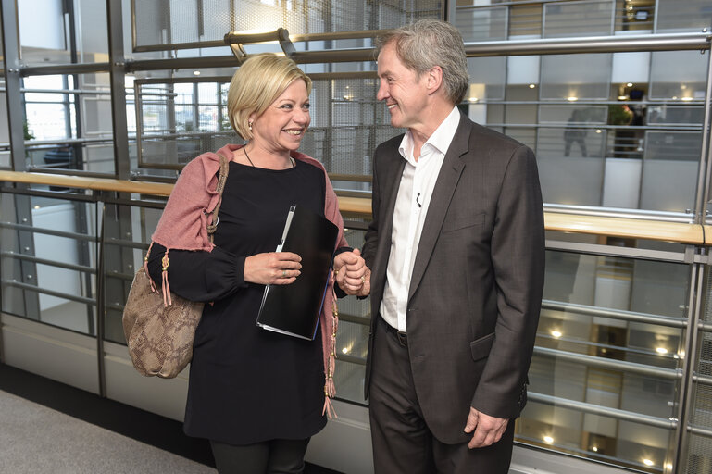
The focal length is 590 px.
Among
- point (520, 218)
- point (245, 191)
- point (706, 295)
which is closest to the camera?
point (520, 218)

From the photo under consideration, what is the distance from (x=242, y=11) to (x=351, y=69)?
0.86 meters

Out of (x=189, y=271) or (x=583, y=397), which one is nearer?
(x=189, y=271)

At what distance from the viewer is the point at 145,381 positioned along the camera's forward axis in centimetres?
343

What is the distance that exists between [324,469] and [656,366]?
157cm

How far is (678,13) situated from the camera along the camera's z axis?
10875mm

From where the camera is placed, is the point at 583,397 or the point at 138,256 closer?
the point at 583,397

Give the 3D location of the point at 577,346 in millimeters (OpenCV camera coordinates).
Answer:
(910, 451, 2422)

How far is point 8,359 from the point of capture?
407 centimetres

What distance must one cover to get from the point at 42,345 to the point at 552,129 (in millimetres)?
10183

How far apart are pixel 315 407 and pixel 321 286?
39 cm

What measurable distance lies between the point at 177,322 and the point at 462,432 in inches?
34.3

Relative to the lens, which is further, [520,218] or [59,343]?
[59,343]

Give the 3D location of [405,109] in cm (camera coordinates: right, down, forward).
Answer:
(13, -34, 158)

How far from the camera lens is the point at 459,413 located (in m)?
1.58

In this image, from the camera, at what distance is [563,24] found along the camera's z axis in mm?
11945

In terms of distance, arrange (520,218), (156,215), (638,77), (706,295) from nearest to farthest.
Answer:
1. (520,218)
2. (706,295)
3. (156,215)
4. (638,77)

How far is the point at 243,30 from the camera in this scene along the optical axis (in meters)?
3.32

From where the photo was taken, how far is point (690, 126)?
424 inches

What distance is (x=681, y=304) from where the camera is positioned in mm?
2168

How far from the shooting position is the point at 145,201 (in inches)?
134

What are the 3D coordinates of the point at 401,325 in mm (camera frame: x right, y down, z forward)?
(127, 248, 1654)

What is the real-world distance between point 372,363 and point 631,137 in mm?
11225
